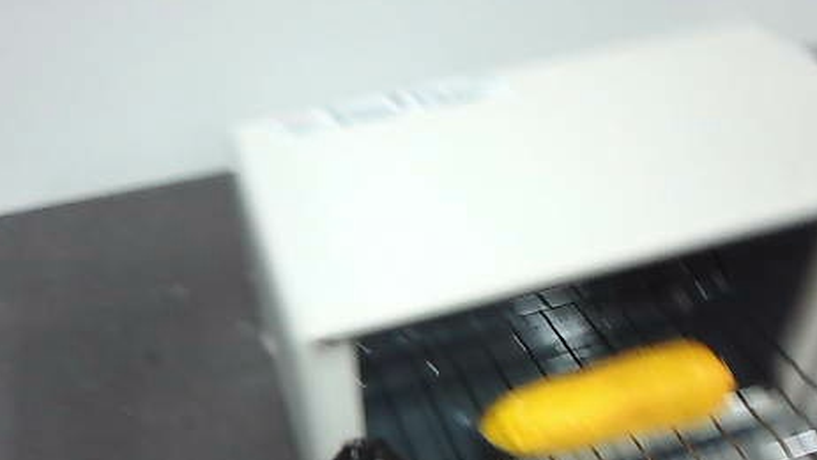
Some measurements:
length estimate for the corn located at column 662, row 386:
135 mm
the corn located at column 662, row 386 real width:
39 mm
